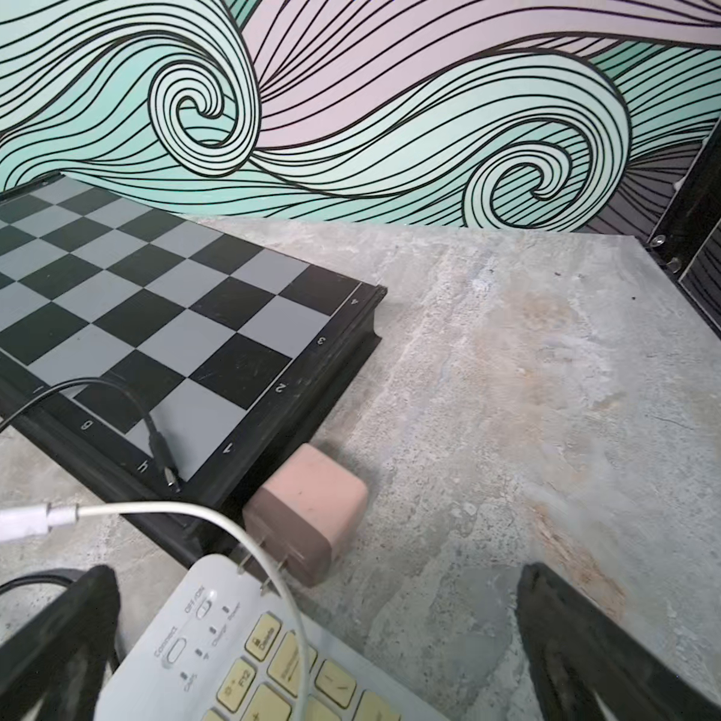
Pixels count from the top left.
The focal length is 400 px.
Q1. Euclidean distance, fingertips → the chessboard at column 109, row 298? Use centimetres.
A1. 22.1 centimetres

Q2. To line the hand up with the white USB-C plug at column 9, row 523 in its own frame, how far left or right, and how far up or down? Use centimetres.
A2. 10.3 centimetres to the left; 2.1 centimetres down

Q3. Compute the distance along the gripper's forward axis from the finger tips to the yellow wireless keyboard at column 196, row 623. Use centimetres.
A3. 4.0 centimetres

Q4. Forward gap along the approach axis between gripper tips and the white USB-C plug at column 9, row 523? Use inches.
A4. 1.4 inches

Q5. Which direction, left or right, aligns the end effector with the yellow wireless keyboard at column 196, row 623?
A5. left

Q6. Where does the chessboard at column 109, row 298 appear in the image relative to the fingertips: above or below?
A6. above

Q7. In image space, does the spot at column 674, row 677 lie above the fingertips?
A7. no

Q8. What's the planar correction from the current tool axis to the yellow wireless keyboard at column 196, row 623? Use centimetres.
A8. 4.7 centimetres to the left; 7.8 centimetres down

